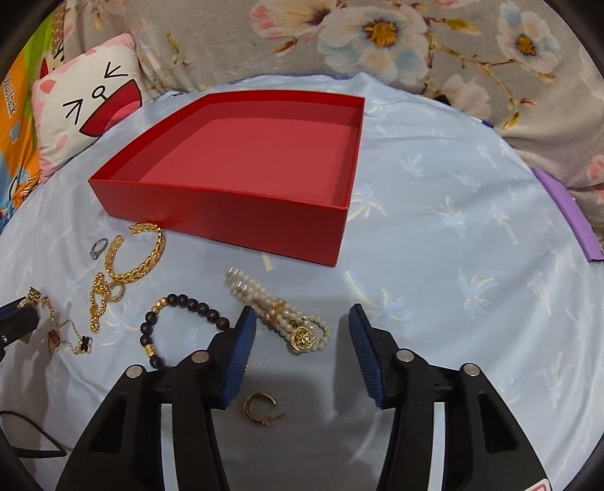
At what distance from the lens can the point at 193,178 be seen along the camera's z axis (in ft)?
0.700

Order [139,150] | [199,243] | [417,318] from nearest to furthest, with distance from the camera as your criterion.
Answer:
[417,318] → [199,243] → [139,150]

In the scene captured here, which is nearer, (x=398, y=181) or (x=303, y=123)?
(x=398, y=181)

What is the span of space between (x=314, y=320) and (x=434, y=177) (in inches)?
8.43

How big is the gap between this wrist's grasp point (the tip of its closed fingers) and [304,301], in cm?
1.1

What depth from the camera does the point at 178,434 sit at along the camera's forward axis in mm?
41

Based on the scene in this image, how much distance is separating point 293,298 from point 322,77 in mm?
465

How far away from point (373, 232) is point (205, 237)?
126 mm

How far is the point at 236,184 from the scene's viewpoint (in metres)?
0.205

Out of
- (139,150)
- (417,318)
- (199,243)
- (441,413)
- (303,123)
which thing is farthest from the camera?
(303,123)

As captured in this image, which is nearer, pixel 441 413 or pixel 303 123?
pixel 441 413

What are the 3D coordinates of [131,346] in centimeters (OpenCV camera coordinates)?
(-10.9, 5.8, 11.0)

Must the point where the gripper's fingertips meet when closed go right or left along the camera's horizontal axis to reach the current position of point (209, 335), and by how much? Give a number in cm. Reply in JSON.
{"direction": "left", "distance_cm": 5.5}

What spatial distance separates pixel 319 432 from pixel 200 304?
0.317 feet

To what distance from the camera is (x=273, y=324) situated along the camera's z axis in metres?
0.122

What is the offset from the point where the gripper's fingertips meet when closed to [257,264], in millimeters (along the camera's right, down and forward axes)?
(-31, -29, 23)

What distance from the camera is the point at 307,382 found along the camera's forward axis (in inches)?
4.21

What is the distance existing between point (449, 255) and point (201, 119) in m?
0.367

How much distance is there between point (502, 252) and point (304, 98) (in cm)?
30.2

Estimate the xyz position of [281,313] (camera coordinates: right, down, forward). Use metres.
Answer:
(-0.012, 0.032, 0.123)

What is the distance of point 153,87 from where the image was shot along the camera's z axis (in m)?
0.449

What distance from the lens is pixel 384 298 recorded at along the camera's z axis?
0.137 m

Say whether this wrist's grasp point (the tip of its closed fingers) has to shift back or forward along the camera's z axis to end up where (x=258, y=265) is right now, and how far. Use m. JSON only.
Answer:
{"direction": "forward", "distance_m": 0.022}

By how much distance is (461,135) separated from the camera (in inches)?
10.78

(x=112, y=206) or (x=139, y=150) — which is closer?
(x=112, y=206)

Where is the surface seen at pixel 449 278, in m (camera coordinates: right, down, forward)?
(0.106, 0.018, 0.146)

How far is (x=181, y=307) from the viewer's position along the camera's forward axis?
13.0 cm
